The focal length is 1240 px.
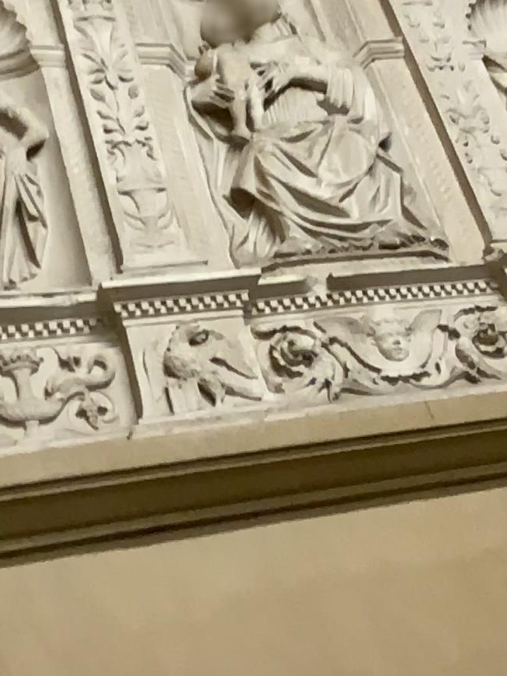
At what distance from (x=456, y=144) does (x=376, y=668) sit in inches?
46.2

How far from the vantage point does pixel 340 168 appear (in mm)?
2504

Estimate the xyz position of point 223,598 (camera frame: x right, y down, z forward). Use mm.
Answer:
(-45, 388, 1908)

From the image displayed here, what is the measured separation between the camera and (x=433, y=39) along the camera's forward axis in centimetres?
279

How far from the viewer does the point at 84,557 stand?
6.17 feet

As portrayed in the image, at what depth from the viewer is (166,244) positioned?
2.28 meters

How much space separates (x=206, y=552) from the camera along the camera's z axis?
1.94 meters

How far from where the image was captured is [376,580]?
2.00 meters

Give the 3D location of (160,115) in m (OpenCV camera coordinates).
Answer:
(-0.19, -0.44, 2.45)

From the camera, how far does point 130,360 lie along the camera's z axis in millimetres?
2109

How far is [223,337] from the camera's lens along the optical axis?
2.18m

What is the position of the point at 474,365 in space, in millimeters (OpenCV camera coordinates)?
(402, 49, 2295)

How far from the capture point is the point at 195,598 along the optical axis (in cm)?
190
